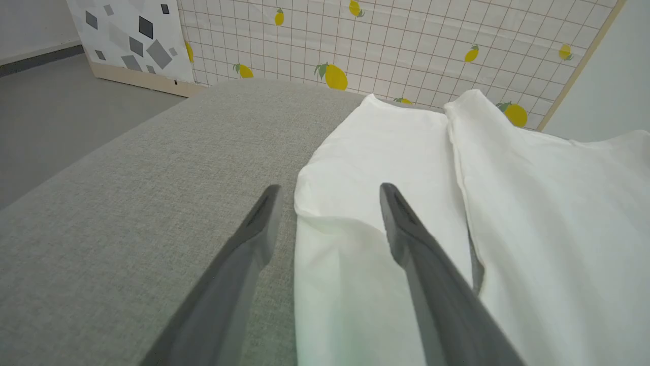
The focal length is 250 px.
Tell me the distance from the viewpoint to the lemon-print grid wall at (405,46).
75.7 cm

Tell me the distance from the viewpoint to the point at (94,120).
95.1 cm

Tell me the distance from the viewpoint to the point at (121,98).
108.0 cm

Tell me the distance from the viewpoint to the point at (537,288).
13.9 cm

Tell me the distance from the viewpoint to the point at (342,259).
15.1 cm

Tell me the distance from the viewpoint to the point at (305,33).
80.9 cm

